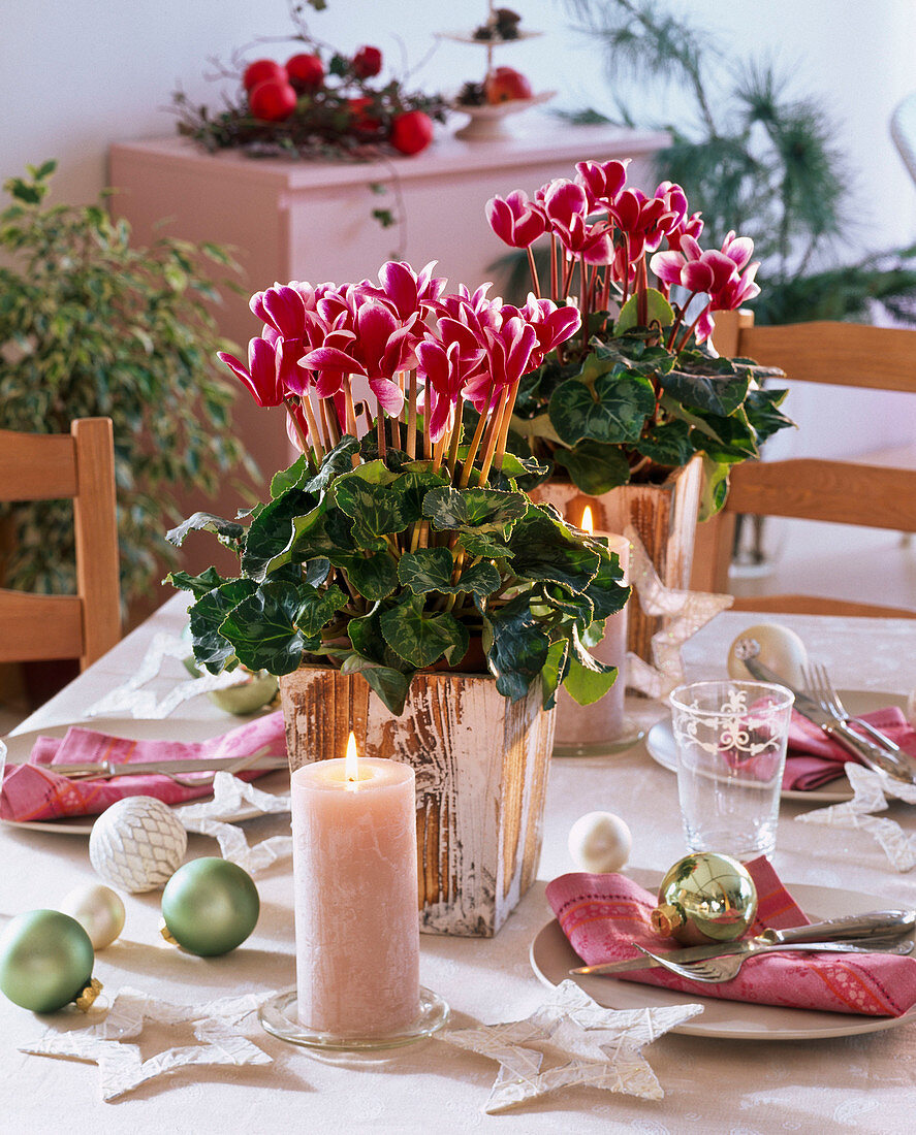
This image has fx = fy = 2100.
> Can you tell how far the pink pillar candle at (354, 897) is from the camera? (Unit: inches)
42.7 inches or so.
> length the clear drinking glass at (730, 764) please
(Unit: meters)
around 0.105 meters
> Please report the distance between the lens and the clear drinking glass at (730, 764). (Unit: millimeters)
The depth is 1276 millimeters.
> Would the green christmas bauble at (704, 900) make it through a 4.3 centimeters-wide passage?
no
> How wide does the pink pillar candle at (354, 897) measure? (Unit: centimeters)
6.2 centimeters, roughly.
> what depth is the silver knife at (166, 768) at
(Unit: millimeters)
Somewhere near 1406 millimeters.
